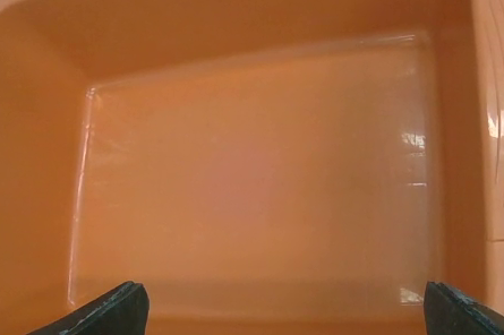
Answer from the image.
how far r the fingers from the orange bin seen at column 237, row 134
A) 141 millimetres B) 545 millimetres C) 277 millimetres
C)
